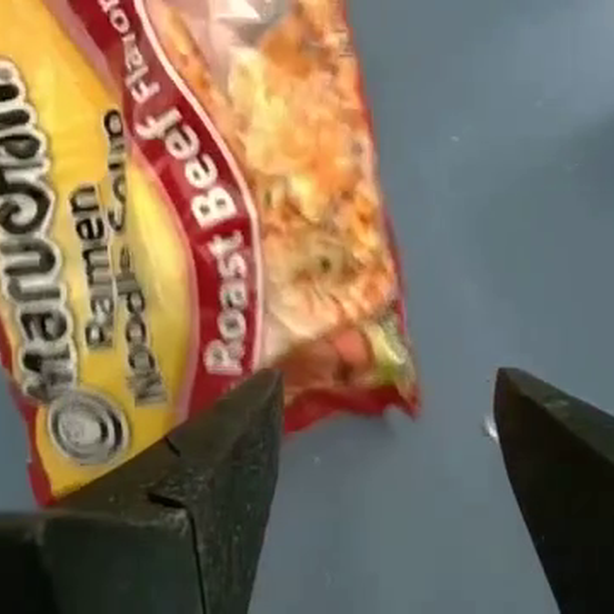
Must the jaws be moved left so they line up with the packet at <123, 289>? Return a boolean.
true
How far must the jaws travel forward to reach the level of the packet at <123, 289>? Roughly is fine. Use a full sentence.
Moving straight along its axis, the tool tip reaches the level of the packet at <123, 289> after 1 cm.
